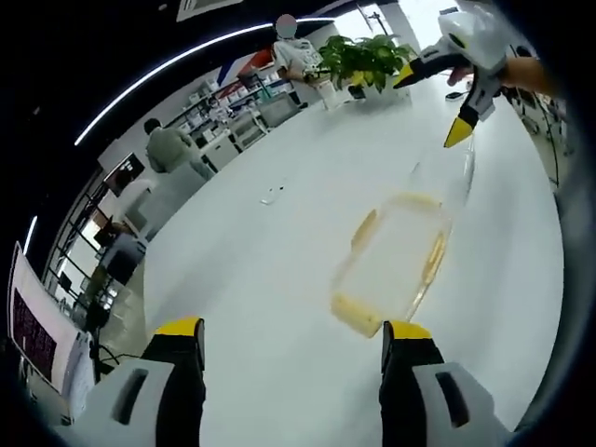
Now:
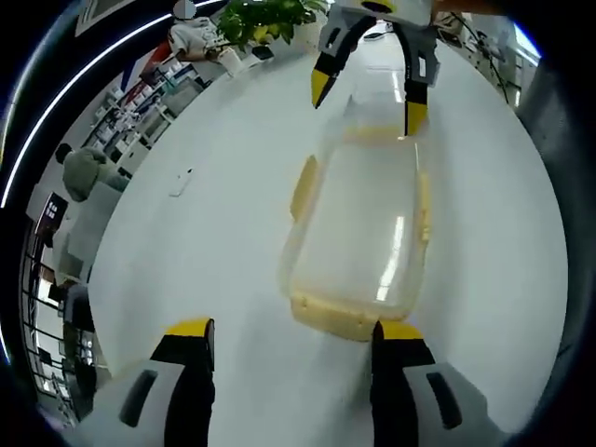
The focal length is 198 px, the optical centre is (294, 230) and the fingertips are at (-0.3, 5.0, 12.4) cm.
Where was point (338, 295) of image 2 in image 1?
[363, 301]
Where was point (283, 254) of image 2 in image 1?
[337, 269]
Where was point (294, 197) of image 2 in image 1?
[354, 236]
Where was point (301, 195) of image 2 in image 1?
[360, 234]
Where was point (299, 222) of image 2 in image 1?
[354, 251]
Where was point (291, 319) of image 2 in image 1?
[330, 316]
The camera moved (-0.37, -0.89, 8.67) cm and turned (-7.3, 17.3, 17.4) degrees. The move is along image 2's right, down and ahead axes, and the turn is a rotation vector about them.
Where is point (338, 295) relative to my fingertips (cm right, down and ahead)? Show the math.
Match in image 1: (363, 301)
Lens distortion: too large to triangulate
Estimated depth ≈ 13.8 cm
Right of the camera ≈ 3.2 cm
Down from the camera ≈ 4.8 cm
From the fingertips = (right, down, depth) - fingertips = (3.2, 4.8, 13.8) - (-0.3, 5.0, 12.4) = (3.5, -0.2, 1.4) cm
Between the fingers? maybe
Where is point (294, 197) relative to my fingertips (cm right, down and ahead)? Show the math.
Match in image 1: (354, 236)
Lens distortion: small
Without the rotation = (354, 236) rotated by (7.3, -17.3, -17.4) degrees = (289, 202)
Disparity in x = 289 - 294 = -5 px, too small to triangulate
Estimated depth ≈ 15.1 cm
Right of the camera = (x - centre x) · depth / focal length = (294 - 294) · 15.1 / 198 = 0.0 cm
Down from the camera = (y - centre y) · depth / focal length = (197 - 230) · 15.1 / 198 = -2.5 cm
From the fingertips = (right, down, depth) - fingertips = (0.0, -2.5, 15.1) - (-0.3, 5.0, 12.4) = (0.3, -7.5, 2.7) cm
Between the fingers? no
